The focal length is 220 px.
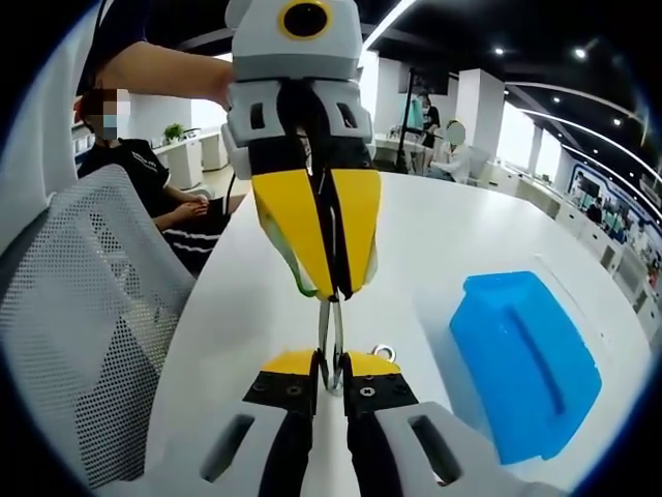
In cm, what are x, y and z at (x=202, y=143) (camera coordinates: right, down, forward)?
(-230.8, -194.4, 302.5)

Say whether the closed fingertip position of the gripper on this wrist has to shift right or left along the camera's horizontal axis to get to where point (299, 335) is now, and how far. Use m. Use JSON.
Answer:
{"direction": "left", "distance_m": 0.031}

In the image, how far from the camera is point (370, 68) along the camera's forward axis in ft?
9.426

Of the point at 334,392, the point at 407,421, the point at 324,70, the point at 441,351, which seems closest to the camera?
the point at 407,421

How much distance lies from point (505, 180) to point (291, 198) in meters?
3.412

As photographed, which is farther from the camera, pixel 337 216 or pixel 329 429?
pixel 329 429

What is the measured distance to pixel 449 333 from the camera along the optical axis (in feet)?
0.561

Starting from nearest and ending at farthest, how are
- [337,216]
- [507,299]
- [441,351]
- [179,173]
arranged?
1. [337,216]
2. [441,351]
3. [507,299]
4. [179,173]

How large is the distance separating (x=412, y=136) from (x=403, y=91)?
0.550m

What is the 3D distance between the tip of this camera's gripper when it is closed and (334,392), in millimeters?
34

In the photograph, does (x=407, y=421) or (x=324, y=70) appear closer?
(x=407, y=421)

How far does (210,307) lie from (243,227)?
0.153 m

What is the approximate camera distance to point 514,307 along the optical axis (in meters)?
0.182

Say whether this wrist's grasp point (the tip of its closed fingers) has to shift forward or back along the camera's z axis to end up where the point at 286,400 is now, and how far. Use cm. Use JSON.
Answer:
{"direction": "back", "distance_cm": 6.2}

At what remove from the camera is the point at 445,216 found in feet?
1.284

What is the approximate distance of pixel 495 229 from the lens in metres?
0.377

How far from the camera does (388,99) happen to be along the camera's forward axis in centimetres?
320.6

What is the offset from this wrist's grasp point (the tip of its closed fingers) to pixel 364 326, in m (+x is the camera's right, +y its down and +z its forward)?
(0.023, 0.001, 0.052)

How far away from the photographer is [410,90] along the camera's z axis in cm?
135.9

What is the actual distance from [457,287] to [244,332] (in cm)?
22.8

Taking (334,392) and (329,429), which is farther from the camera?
(334,392)

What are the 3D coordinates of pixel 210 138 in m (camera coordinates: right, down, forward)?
(-2.144, -2.019, 3.029)

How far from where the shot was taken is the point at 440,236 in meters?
0.321

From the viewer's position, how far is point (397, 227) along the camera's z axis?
33.2cm

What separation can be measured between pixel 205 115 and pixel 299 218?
4.952 metres

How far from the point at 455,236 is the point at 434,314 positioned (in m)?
0.194

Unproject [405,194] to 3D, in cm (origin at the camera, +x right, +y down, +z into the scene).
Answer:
(17.1, -13.8, 47.8)
